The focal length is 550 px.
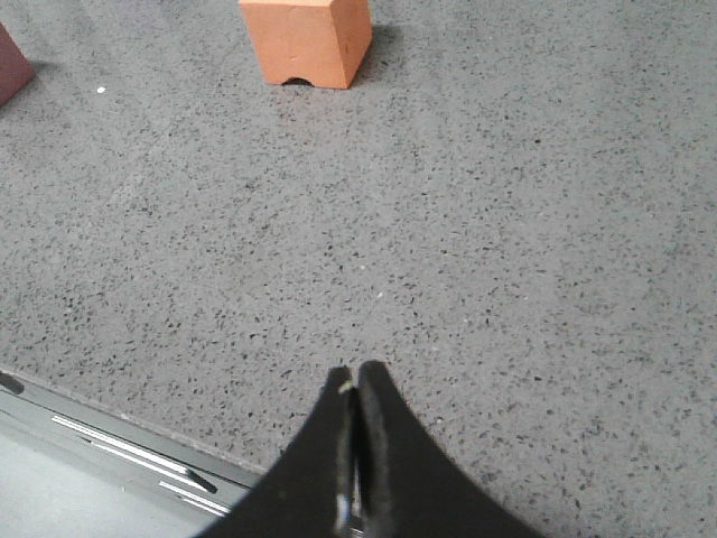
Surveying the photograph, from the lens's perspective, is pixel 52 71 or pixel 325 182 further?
pixel 52 71

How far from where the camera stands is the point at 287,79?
0.381 metres

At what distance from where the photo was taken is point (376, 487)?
0.073m

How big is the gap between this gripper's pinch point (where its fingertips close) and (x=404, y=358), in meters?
0.134

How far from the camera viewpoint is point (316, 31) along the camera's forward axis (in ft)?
1.122

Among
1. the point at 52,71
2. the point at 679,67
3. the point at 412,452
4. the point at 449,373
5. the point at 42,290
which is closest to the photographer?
the point at 412,452

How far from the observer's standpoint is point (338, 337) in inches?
10.21

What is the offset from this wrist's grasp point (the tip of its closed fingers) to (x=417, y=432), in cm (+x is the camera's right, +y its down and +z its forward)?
(0.7, -0.5, -3.1)

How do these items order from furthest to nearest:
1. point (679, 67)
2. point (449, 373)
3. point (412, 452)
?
point (679, 67) > point (449, 373) > point (412, 452)

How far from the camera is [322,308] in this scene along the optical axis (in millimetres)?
271

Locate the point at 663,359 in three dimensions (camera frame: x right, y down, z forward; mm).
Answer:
(128, 43, 230)

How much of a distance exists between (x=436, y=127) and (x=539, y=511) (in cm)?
21.8

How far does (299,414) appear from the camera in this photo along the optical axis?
240 mm

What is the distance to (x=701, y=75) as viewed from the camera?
32.8 cm

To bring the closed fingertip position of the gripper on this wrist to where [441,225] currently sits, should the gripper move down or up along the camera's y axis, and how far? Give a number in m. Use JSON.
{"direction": "up", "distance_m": 0.048}

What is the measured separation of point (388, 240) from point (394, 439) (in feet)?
0.692

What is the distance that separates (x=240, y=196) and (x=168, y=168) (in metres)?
0.059

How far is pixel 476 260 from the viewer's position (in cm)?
27.4

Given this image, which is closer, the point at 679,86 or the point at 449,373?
the point at 449,373

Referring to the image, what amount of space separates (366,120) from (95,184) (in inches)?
6.95

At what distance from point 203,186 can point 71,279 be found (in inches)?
3.54

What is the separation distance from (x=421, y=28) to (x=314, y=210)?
180mm

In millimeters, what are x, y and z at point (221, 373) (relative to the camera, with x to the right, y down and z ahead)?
(-62, 55, 258)

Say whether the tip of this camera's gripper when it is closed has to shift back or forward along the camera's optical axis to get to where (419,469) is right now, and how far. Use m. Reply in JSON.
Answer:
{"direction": "back", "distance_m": 0.042}

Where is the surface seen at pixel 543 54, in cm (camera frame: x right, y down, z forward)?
(12.3, -13.2, 36.3)

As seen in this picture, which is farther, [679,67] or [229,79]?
[229,79]

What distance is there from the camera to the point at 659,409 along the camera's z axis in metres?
0.218
